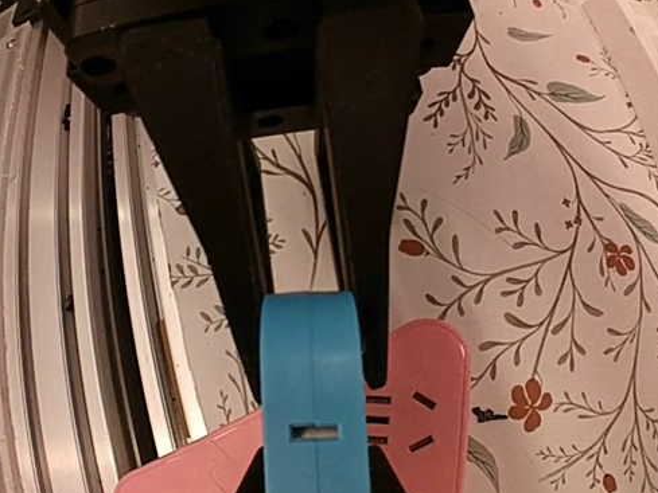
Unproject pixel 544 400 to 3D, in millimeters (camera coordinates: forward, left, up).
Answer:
(154, -81, -59)

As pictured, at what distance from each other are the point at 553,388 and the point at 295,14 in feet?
0.506

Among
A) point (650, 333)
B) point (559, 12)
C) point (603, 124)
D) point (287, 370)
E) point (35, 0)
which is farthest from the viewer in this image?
point (35, 0)

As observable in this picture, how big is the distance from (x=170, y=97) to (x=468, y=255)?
0.137m

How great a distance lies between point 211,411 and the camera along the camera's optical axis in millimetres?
170

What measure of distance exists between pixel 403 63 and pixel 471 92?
0.148 metres

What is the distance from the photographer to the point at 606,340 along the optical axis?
0.158 meters

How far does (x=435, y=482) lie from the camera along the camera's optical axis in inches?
4.88

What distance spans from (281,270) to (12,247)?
156mm

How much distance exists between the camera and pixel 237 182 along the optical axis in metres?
0.081

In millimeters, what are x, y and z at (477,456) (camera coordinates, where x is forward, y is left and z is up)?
(150, -54, -77)

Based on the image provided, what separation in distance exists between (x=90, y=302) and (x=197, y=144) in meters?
0.154

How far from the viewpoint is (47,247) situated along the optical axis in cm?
20.9

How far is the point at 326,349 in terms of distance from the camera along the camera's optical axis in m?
0.072

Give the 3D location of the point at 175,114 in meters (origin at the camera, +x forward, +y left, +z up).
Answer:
(0.077, 0.028, 0.024)

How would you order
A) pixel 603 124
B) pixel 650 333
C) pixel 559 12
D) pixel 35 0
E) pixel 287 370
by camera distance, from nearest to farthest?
1. pixel 287 370
2. pixel 650 333
3. pixel 603 124
4. pixel 559 12
5. pixel 35 0

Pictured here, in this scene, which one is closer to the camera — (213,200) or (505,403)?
(213,200)

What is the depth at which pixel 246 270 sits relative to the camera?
0.084m

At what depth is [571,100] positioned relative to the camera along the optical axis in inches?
7.92

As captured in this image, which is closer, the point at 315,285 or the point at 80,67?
the point at 80,67

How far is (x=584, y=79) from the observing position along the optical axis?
0.672 ft

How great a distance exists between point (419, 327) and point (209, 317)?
8.9 centimetres

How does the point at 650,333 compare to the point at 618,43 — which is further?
the point at 618,43
